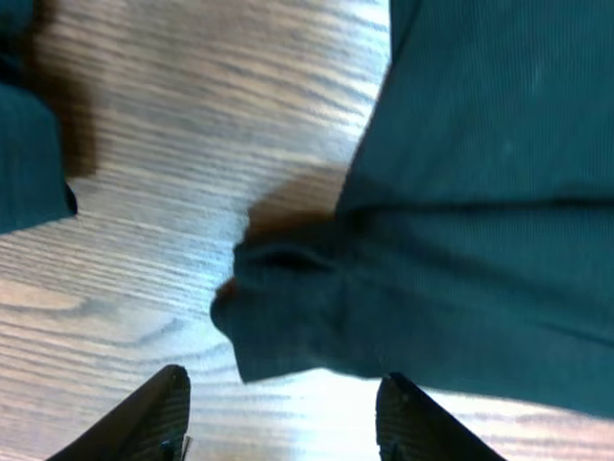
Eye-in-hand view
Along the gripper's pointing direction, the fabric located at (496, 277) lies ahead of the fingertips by 2.3 inches.
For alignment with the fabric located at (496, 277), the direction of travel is right.
